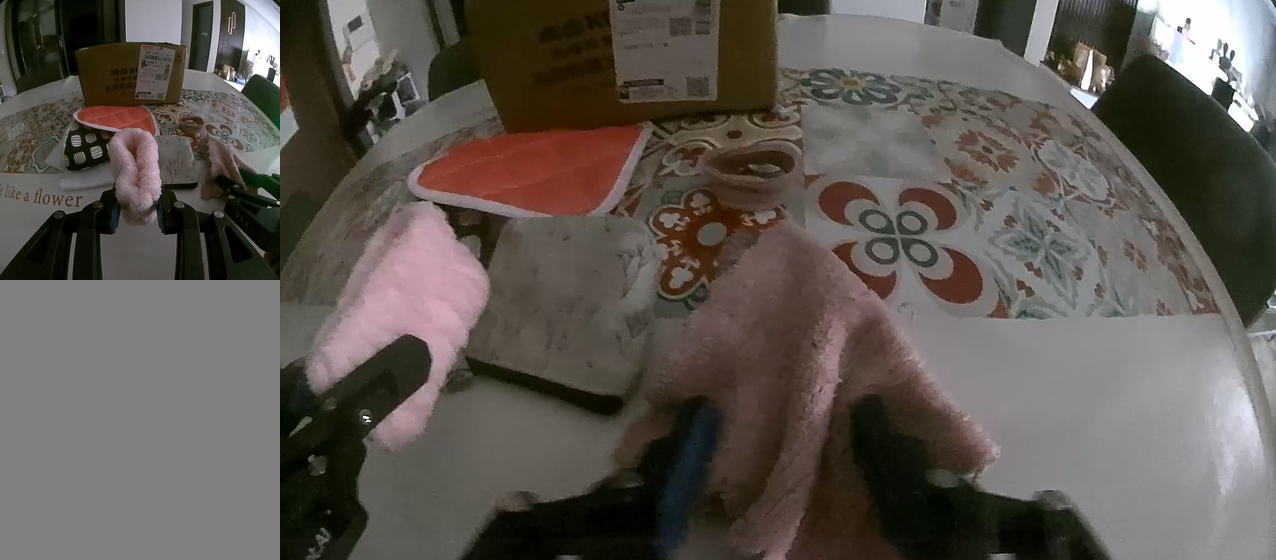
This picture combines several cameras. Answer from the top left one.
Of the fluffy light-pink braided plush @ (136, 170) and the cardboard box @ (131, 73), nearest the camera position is the fluffy light-pink braided plush.
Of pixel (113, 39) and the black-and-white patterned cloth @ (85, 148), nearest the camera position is the black-and-white patterned cloth @ (85, 148).
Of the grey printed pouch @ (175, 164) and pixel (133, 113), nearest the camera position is the grey printed pouch @ (175, 164).
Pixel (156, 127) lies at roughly 24.4 cm from the camera.
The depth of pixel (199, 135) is 24.7 cm.
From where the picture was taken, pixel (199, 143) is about 23.2 cm away.
